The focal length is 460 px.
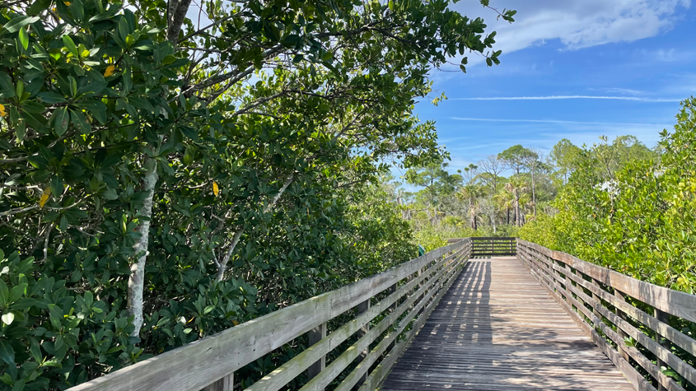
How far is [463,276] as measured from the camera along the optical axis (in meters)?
14.9

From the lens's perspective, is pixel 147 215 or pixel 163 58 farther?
pixel 147 215

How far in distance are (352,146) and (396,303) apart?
7.50 ft

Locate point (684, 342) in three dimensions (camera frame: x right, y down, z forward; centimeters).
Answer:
(242, 106, 331)

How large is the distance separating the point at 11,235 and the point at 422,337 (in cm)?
558

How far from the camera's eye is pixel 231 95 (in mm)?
5504

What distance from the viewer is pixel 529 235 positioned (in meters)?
20.1

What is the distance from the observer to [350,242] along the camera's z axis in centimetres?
691

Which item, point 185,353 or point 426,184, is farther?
point 426,184

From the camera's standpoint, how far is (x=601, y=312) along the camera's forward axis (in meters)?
5.73

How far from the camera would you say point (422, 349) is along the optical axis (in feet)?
20.0

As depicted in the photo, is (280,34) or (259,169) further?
(259,169)

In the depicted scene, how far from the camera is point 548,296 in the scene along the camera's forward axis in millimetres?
10281

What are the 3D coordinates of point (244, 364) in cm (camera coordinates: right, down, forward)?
(-48, 77, 211)

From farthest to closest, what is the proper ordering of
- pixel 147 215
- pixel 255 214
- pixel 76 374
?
pixel 255 214, pixel 147 215, pixel 76 374

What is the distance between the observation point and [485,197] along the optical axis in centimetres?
5872

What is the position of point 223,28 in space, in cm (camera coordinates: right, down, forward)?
(-101, -135, 372)

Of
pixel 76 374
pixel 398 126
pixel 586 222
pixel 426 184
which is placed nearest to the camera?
pixel 76 374

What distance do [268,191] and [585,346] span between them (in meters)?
5.17

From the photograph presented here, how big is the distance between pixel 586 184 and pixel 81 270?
36.4ft

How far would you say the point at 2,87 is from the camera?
59.9 inches

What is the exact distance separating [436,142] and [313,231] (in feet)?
10.5

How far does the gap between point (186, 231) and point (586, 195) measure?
9.16 metres
